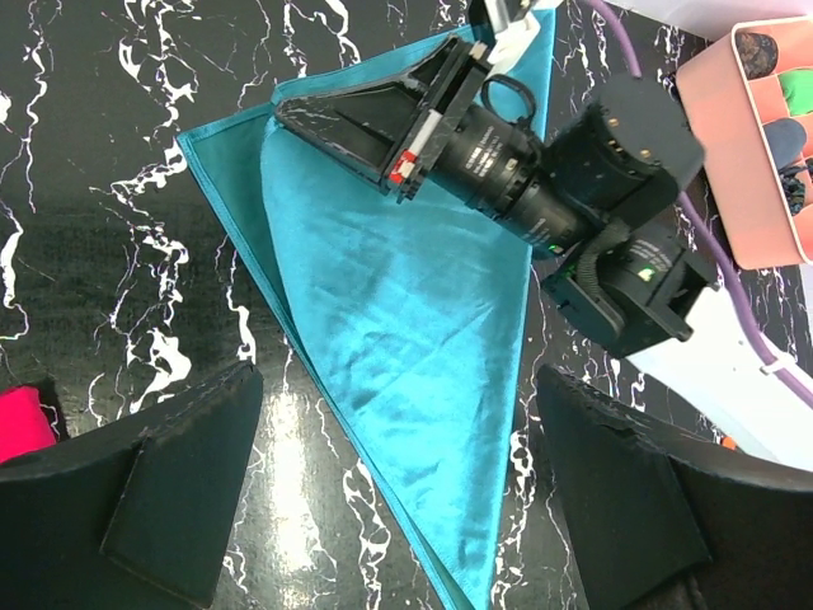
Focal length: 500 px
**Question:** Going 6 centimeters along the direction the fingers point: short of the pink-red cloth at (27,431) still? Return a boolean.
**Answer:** false

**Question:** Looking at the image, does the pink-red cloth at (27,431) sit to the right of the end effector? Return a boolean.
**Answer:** false

